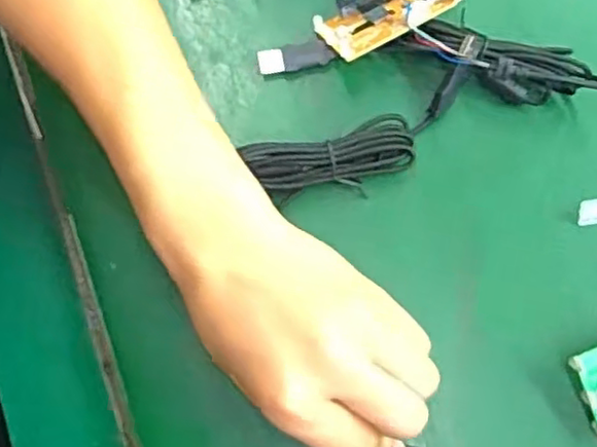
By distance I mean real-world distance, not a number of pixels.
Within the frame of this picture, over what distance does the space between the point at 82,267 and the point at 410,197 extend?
0.585 feet

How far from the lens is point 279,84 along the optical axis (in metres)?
0.388

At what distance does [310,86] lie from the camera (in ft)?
1.276

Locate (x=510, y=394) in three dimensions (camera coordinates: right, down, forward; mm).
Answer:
(109, 88, 346)

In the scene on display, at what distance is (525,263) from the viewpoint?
36.1 centimetres

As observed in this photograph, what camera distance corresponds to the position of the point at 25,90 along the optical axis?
1.261ft

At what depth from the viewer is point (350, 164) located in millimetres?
361

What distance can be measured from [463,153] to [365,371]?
0.154 meters

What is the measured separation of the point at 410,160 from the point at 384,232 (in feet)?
0.135

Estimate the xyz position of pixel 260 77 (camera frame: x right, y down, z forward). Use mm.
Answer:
(-21, -82, 387)

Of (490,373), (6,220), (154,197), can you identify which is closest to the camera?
(154,197)

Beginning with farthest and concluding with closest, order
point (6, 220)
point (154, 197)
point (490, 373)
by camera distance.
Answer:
1. point (6, 220)
2. point (490, 373)
3. point (154, 197)

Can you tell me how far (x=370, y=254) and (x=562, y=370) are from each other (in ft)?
0.381

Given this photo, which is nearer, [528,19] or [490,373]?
[490,373]

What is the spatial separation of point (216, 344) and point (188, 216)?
0.057 meters

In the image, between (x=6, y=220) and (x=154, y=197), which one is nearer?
(x=154, y=197)

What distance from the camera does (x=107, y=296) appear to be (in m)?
0.365

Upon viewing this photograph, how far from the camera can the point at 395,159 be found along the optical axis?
0.364m

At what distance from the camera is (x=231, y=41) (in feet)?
1.283

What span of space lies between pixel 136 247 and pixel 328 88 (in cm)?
13.7

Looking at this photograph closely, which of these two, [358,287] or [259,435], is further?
[259,435]

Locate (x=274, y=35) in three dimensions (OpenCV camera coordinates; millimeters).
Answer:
(-14, -108, 392)

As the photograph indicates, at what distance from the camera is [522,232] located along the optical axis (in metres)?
0.366
